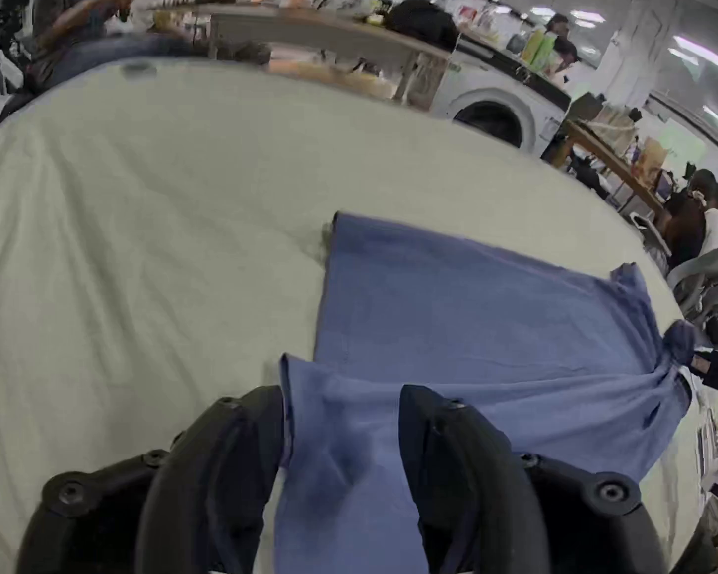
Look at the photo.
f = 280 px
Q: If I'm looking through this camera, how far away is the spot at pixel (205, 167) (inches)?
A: approximately 10.5 inches
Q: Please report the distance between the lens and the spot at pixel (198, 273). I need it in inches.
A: approximately 7.4 inches
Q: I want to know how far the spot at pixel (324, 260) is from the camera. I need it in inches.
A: approximately 9.1 inches
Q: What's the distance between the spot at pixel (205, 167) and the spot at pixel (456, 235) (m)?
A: approximately 0.297 meters
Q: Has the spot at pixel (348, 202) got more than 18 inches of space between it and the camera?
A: no
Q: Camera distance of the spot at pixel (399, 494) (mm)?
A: approximately 138 millimeters
